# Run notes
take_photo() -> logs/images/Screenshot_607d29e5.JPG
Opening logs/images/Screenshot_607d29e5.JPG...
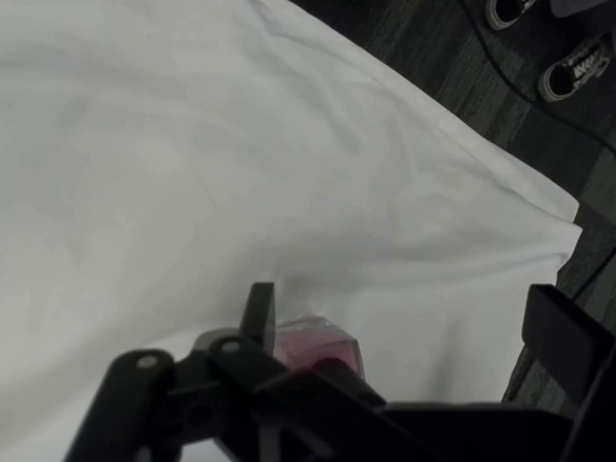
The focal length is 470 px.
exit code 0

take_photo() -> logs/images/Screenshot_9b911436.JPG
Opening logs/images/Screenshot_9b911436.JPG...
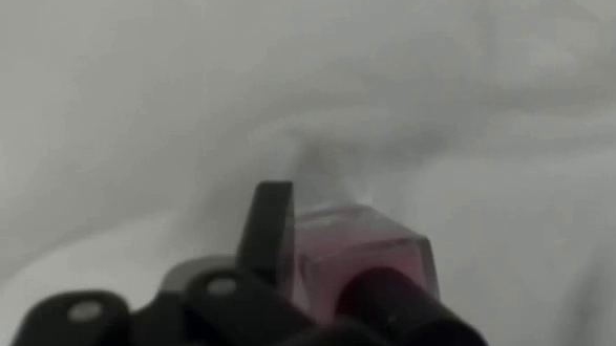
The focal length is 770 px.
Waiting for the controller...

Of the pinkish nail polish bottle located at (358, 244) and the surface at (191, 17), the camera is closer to the pinkish nail polish bottle located at (358, 244).
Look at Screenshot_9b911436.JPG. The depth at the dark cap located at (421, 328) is 5 inches.
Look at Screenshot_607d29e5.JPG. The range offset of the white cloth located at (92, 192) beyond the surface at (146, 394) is 4 inches.
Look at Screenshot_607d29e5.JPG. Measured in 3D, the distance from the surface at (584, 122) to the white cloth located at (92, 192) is 54 inches.
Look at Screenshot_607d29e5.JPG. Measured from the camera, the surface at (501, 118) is 48 inches away.
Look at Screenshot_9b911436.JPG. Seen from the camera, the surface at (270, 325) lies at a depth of 4 inches.
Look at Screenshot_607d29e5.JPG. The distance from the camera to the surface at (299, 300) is 8 inches.
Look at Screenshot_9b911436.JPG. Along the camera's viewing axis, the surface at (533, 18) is 8 inches out.
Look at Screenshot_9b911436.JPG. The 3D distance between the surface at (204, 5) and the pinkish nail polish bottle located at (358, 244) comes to 3 inches.
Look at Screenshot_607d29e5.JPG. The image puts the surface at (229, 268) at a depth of 8 inches.
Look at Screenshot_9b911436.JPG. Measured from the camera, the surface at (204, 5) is 7 inches away.
